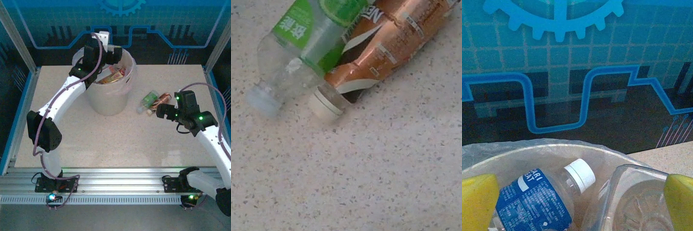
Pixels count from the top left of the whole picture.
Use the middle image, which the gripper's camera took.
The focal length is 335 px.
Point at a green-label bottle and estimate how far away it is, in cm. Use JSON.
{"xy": [314, 38], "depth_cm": 28.1}
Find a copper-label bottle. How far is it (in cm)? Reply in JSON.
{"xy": [402, 17], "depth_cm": 26.3}
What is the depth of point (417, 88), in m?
0.307
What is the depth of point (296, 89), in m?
0.295
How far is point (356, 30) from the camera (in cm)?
28.3
